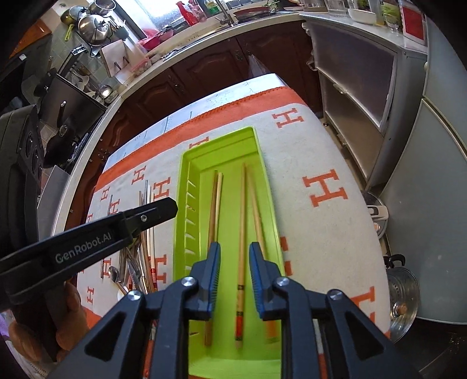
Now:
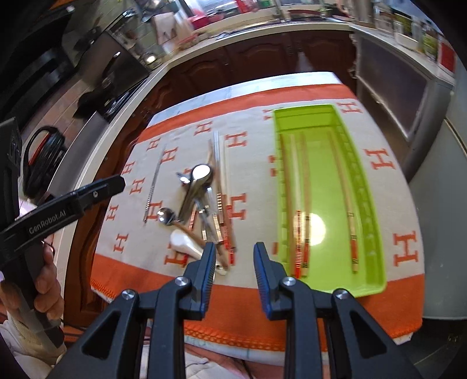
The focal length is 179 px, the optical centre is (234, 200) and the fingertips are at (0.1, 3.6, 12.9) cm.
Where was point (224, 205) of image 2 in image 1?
[149, 267]
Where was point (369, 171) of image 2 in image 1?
[306, 211]
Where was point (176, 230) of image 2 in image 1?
[119, 290]
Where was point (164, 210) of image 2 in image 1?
[111, 269]
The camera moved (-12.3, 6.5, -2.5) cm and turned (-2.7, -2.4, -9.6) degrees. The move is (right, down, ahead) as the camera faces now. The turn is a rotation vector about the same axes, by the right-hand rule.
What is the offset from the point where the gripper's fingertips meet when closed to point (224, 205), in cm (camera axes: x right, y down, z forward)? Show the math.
In image 1: (149, 267)
Lens distortion: too large to triangulate
Estimated depth ≈ 27.8 cm
Right of the camera ≈ -1.5 cm
Down from the camera ≈ 0.6 cm
From the fingertips = (right, down, depth) - fingertips = (-1.5, 0.6, 27.8) - (0.1, 3.6, 12.9) = (-1.6, -3.0, 14.9) cm
If I closed now, would that point be between the fingertips? no
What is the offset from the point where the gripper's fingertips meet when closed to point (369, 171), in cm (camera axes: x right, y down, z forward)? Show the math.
In image 1: (306, 211)
Lens distortion: too large to triangulate
Estimated depth ≈ 21.9 cm
Right of the camera ≈ 21.4 cm
Down from the camera ≈ -4.7 cm
From the fingertips = (right, down, depth) - fingertips = (21.4, -4.7, 21.9) - (0.1, 3.6, 12.9) = (21.3, -8.3, 9.0) cm
If I closed now, would that point be between the fingertips? no
